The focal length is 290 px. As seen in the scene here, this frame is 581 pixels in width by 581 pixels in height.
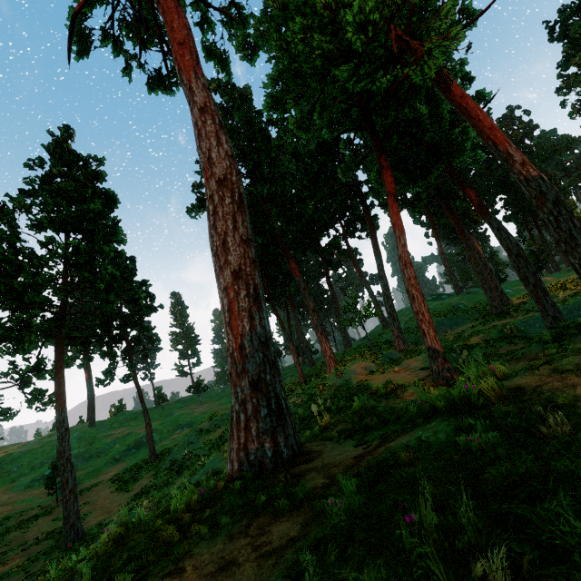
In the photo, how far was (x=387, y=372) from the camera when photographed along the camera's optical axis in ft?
50.9

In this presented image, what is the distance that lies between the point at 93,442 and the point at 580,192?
106 meters

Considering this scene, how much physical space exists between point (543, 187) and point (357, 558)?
9.80m

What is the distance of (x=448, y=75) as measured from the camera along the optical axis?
9359 millimetres

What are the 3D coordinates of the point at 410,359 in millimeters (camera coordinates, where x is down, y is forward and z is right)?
(4154, 17375, 7194)

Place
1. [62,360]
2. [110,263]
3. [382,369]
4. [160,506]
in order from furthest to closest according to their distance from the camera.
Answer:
[110,263] → [62,360] → [382,369] → [160,506]

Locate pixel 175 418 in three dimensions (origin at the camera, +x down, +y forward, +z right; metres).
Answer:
(19.51, 44.12, -17.44)

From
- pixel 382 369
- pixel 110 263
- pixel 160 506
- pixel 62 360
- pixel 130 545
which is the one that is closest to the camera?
pixel 130 545

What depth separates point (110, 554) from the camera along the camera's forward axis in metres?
4.74

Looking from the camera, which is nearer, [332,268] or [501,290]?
[501,290]

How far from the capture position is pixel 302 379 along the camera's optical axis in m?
31.5

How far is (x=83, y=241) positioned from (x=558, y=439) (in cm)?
2838

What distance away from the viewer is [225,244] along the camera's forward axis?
6941mm

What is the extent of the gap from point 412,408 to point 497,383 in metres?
1.53

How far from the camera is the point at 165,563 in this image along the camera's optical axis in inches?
155

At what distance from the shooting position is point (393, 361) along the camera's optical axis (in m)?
18.9

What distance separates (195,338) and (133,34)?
5695 centimetres

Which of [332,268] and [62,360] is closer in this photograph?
[62,360]

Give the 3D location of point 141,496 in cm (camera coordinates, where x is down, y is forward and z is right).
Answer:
(1476, 2086, -1072)

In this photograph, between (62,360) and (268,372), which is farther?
(62,360)

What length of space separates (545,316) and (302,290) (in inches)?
833

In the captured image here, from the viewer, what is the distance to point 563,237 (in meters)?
7.64

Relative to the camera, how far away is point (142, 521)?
18.3ft
